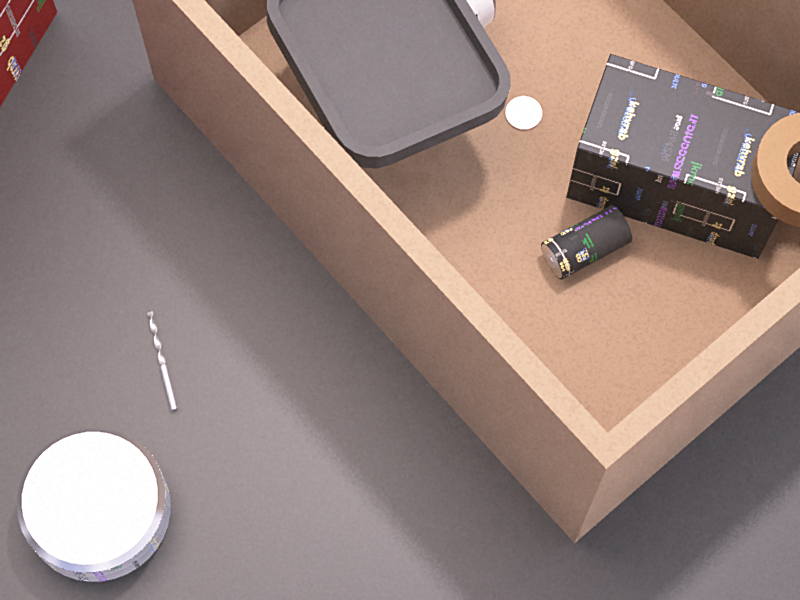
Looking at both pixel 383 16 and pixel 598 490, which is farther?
pixel 383 16

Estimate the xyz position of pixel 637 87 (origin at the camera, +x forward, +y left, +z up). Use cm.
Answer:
(107.3, -14.1, 12.6)

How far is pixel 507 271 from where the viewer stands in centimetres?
111.2

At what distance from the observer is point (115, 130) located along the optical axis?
114.8cm

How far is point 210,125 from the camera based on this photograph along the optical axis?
1.11 meters

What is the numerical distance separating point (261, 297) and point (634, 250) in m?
0.23

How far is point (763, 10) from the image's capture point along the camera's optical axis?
1082 mm

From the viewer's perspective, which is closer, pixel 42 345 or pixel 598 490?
pixel 598 490

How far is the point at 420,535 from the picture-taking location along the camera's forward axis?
1058 millimetres

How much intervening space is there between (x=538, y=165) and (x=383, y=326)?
0.15m

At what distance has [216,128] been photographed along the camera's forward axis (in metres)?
1.11

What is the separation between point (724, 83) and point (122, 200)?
0.39 meters

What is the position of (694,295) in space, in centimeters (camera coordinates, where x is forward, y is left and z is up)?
(110.7, -18.1, 0.3)

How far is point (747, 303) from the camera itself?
1105mm

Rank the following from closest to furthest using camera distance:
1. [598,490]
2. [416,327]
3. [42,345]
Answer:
[598,490] → [416,327] → [42,345]

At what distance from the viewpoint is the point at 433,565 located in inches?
41.41

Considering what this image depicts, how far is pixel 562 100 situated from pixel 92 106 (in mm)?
301
